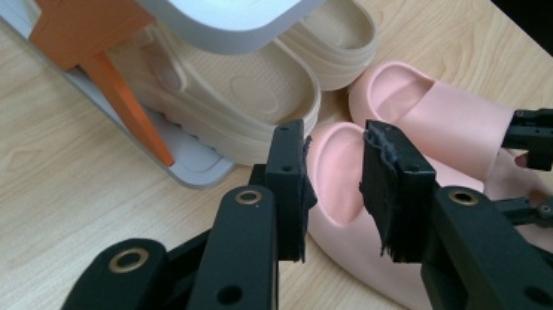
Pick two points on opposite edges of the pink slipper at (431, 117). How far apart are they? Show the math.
Actual size ≈ 13.2 cm
Edges: (354, 84), (499, 146)
Size in pixels = sqrt((499 - 354)^2 + (146 - 84)^2) = 158 px
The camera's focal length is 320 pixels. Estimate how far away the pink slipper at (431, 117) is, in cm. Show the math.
Depth = focal length * actual size / size in pixels = 320 * 13.2 / 158 = 26.7 cm
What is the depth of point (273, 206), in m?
0.072
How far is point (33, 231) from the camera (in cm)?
20.4
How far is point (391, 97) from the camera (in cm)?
31.8
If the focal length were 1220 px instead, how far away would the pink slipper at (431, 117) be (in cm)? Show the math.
Depth = focal length * actual size / size in pixels = 1220 * 13.2 / 158 = 101.9 cm
